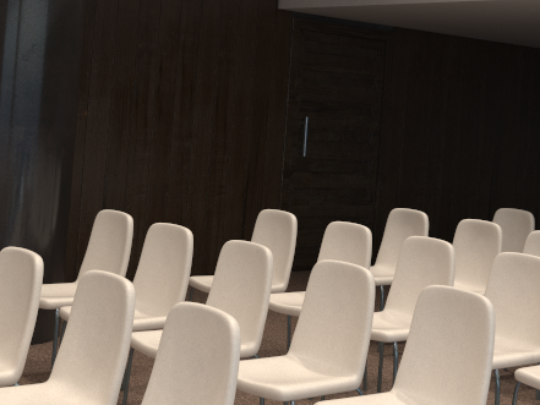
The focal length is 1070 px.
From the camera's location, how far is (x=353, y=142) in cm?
1072

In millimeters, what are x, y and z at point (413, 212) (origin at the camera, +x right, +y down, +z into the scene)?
(992, 59, 7533)

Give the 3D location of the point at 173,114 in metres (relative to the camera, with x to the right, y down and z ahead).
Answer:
(-0.83, -0.76, 9.20)

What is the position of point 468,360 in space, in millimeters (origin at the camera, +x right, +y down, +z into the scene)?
(729, 573, 4076)

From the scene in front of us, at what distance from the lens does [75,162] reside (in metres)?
8.64

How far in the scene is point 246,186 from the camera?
9.83 meters

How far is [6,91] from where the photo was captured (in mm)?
6336

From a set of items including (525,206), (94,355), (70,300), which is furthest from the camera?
(525,206)

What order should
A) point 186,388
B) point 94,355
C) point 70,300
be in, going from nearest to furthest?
point 186,388 < point 94,355 < point 70,300

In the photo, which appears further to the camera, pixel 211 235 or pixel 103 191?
pixel 211 235

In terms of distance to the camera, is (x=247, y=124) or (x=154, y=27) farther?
(x=247, y=124)

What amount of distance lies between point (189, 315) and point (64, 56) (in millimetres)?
3449

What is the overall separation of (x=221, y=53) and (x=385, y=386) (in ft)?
13.5

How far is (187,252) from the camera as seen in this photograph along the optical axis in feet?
17.7

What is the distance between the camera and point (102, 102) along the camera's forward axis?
28.6 ft

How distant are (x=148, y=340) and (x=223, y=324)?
162cm

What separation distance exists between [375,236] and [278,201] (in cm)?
137

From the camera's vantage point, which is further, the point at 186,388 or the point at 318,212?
the point at 318,212

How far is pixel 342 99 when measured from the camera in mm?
10529

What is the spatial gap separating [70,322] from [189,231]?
4.92 ft

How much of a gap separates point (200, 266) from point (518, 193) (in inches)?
180

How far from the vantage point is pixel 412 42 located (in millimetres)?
11059

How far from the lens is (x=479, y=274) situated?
23.2 ft
